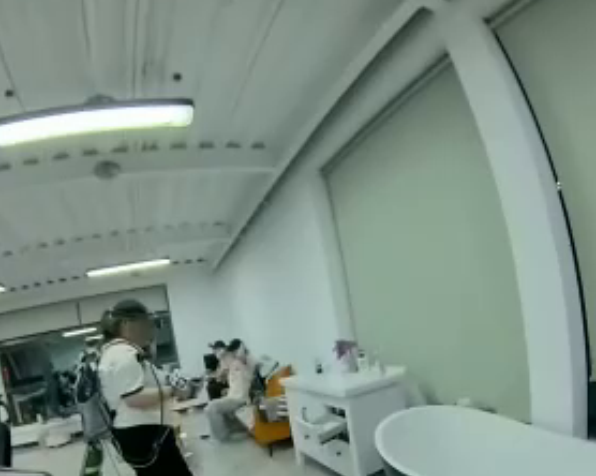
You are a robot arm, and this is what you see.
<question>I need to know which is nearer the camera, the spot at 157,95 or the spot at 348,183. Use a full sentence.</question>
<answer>When the spot at 157,95 and the spot at 348,183 are compared by distance to the camera, the closer is the spot at 157,95.</answer>
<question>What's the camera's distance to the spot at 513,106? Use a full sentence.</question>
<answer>Along the camera's viewing axis, the spot at 513,106 is 137 cm out.</answer>
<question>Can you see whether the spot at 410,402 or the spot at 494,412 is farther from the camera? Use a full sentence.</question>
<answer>Of the spot at 410,402 and the spot at 494,412, the more distant from the viewpoint is the spot at 410,402.</answer>
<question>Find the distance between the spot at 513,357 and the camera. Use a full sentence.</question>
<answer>The spot at 513,357 is at a depth of 143 cm.</answer>
